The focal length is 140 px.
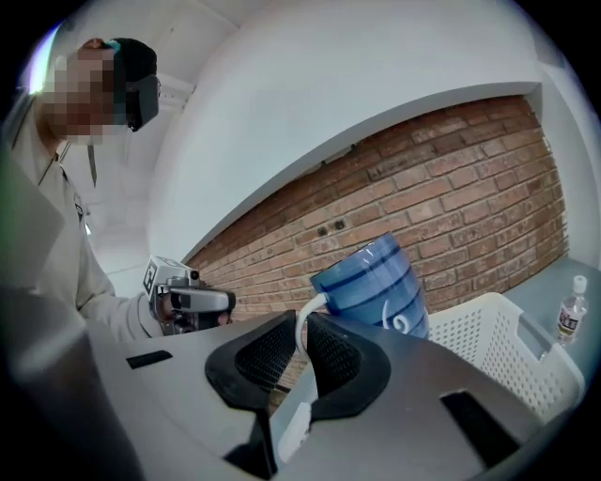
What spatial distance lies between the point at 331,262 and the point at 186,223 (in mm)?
1043

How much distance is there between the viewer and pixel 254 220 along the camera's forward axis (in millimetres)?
716

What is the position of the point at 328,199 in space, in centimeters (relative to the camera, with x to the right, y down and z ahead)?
(9.3, -15.4, 52.2)

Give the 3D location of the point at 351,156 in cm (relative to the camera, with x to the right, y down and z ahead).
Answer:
(17.3, -30.1, 45.3)

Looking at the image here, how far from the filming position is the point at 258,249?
0.73 meters

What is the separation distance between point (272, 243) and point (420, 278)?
0.63m

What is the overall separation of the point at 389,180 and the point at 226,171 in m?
0.66

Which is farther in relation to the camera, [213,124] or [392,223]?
[213,124]

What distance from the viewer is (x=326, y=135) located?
1.141ft

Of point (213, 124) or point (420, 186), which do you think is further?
point (213, 124)

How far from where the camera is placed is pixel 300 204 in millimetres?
578

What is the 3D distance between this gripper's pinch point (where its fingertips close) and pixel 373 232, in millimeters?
444

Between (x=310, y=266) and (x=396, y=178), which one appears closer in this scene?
(x=396, y=178)

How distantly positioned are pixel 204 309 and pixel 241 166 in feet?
1.78

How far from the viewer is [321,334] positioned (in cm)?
8.4

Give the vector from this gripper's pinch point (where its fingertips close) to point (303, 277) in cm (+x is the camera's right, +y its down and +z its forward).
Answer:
(0.8, 11.6, 52.3)

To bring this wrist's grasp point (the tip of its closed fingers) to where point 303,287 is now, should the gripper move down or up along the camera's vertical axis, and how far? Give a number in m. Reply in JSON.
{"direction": "down", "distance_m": 0.168}

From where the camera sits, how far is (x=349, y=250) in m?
0.51

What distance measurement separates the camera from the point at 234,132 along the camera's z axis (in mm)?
512

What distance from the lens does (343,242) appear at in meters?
0.52

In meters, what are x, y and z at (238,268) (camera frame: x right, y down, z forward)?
(-0.419, 0.179, 0.853)

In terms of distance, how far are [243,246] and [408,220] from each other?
79.8cm

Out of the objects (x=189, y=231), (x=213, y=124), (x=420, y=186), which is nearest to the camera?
(x=420, y=186)

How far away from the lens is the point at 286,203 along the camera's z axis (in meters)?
0.61

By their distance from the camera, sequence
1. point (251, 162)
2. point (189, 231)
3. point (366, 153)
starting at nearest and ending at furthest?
point (366, 153), point (251, 162), point (189, 231)

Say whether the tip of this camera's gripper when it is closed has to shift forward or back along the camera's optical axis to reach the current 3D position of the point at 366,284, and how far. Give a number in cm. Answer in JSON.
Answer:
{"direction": "back", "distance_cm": 1.9}

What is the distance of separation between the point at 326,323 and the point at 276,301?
2.389 feet
